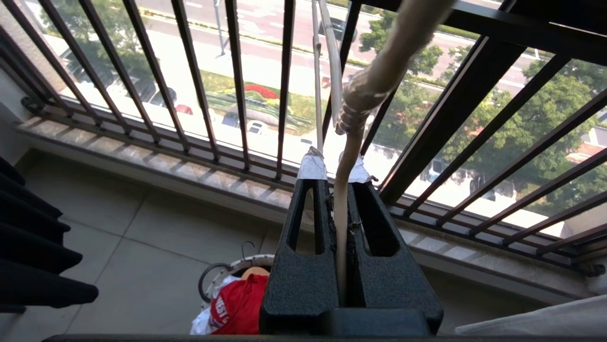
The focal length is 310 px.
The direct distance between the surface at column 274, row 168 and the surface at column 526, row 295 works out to 110.2 centimeters.
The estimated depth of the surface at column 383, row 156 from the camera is 98.3 centimeters.
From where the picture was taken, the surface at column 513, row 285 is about 115.1 centimeters away.
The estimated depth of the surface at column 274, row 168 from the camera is 117.6 centimeters.
